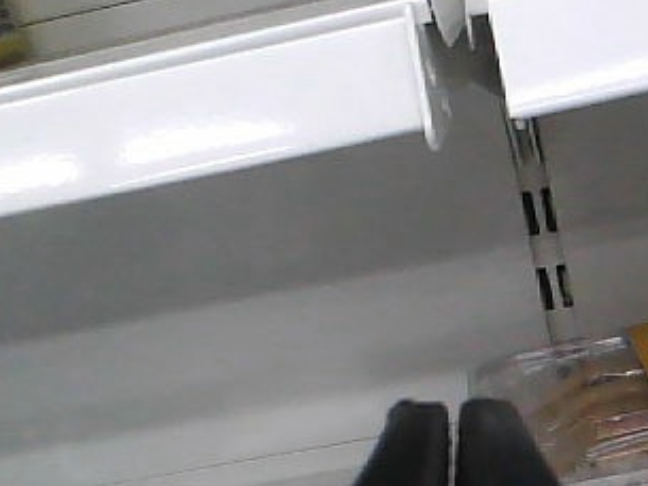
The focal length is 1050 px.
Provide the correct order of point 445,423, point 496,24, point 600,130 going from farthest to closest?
point 600,130 > point 496,24 > point 445,423

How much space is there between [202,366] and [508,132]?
24.8cm

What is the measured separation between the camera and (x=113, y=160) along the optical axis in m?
0.27

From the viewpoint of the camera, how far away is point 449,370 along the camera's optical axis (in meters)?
0.66

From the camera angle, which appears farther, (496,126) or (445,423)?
(496,126)

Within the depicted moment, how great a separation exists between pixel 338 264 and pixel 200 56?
38.9 centimetres

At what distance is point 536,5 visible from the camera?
216mm

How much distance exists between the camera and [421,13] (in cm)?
25.7

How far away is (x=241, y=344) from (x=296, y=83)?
433mm

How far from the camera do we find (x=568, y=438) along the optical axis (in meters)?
0.47

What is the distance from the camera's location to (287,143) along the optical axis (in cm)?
26.1

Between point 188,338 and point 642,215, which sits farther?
point 188,338

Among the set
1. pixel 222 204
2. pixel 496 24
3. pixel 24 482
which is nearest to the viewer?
pixel 496 24

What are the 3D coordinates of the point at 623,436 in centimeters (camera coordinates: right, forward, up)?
(12.9, 44.7, -8.4)

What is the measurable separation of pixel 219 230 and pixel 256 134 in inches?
15.64

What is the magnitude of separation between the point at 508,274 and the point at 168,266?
0.21 metres

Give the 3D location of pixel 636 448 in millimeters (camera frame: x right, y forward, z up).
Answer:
(131, 435, -87)

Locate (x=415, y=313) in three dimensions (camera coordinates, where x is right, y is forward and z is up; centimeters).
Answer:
(5.7, 65.0, -4.4)

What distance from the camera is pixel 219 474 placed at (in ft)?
2.33

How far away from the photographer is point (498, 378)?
550 millimetres

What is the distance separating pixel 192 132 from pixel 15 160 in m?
0.05

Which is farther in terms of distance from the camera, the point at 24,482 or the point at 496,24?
the point at 24,482

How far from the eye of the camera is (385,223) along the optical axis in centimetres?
63.5
